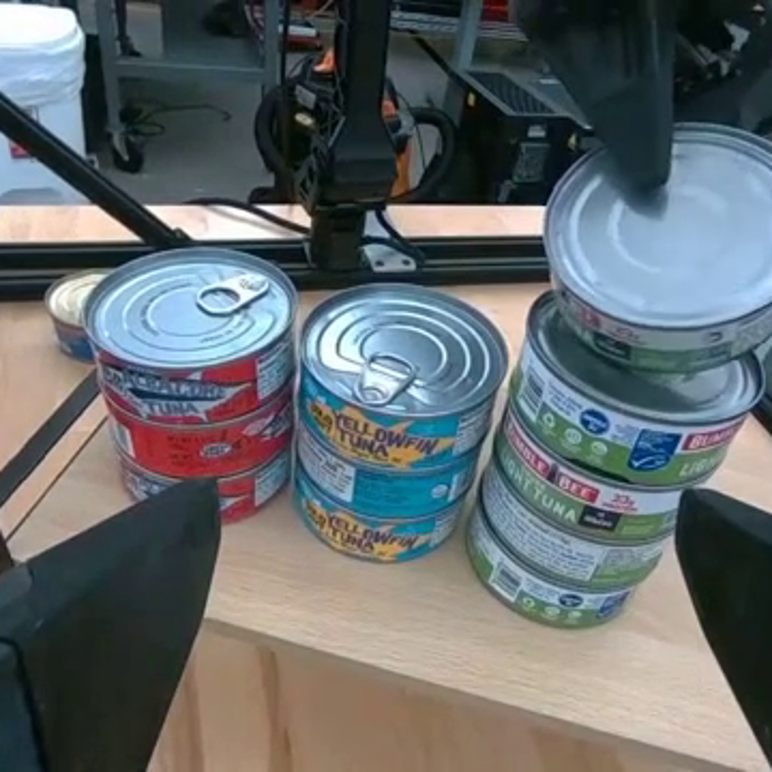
(1) How far forward along the tool axis does the blue-labelled salmon tin at (404, 352) sit relative to the gripper's fingertips?
Solution: ~0.178 m
(2) The green-labelled tin at (642, 427) closer than 0.3 m to the fingertips? (yes/no)
Solution: yes
(3) What is the depth gap between the gripper fingertips and the top tin at (189, 309), along the approach direction only?
Solution: ~0.188 m
(4) Lateral shift needed to align the end effector with the blue-labelled salmon tin at (404, 352)?
Solution: 0.006 m left
(5) How far to the left or right of where the gripper is pointing is the top tin at (189, 309)?
Solution: 0.096 m left
